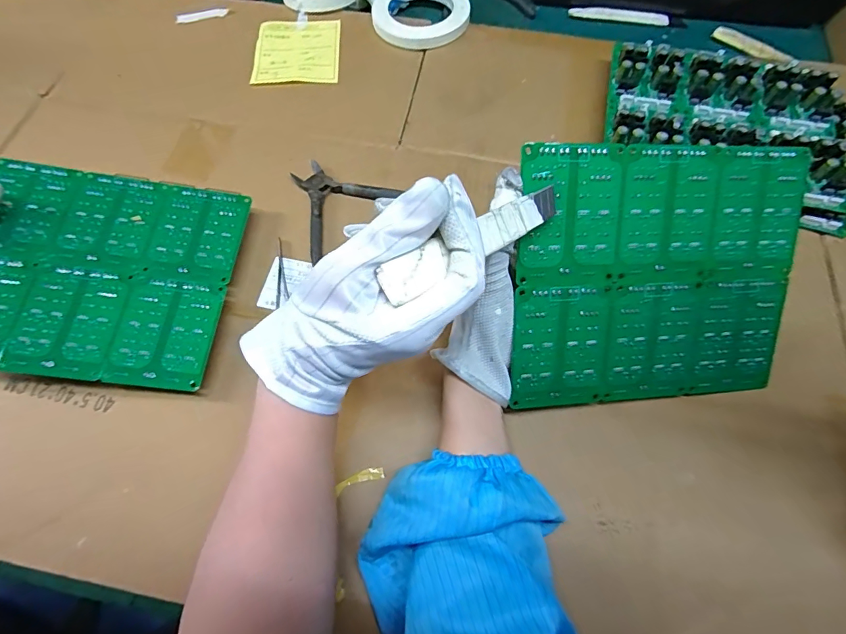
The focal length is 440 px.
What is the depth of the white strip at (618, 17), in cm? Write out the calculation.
Edges: (567, 10), (669, 20)
Actual size: about 12.6 cm
Apparent size = sqrt((669 - 567)^2 + (20 - 10)^2) = 102 px
Distance from the camera = focal length * actual size / apparent size = 440 * 12.6 / 102 = 54.4 cm
